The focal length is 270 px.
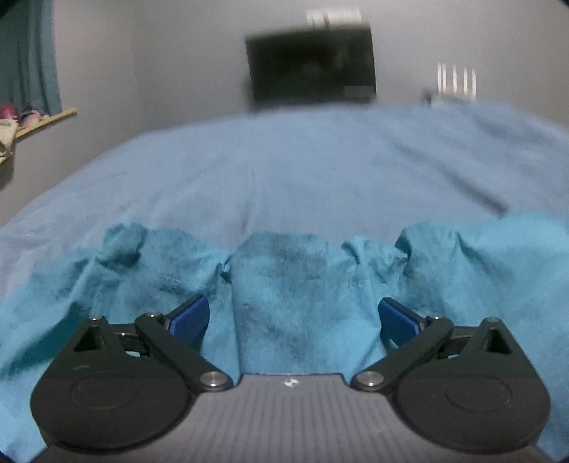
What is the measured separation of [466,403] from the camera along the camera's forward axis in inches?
1.73

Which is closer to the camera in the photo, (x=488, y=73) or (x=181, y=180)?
(x=181, y=180)

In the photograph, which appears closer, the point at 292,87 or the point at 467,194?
the point at 467,194

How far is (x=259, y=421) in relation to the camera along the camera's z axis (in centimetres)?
4.8

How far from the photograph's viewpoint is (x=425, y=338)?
8.1cm

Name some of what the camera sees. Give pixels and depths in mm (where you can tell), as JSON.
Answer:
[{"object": "light blue bed cover", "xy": [285, 171], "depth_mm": 363}, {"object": "wooden ledge", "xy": [46, 121]}, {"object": "teal curtain", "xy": [28, 53]}, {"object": "black wall screen", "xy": [313, 68], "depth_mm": 1294}, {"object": "teal garment", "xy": [295, 296]}]

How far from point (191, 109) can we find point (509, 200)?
196.9cm

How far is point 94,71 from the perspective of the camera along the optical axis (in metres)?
1.163

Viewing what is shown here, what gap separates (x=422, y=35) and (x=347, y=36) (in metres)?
0.511

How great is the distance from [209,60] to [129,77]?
2.287 feet

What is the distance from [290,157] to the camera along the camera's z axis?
0.408m

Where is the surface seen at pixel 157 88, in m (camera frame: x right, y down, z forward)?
(-1.028, -1.186, 1.583)

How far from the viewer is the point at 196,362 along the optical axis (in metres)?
0.068

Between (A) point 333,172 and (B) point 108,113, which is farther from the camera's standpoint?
(B) point 108,113

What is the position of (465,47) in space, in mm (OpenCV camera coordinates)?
(1111, -1254, 1060)

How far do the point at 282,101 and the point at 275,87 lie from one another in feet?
0.330

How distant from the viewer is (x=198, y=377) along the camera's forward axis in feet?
0.202

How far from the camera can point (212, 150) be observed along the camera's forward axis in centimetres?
49.2
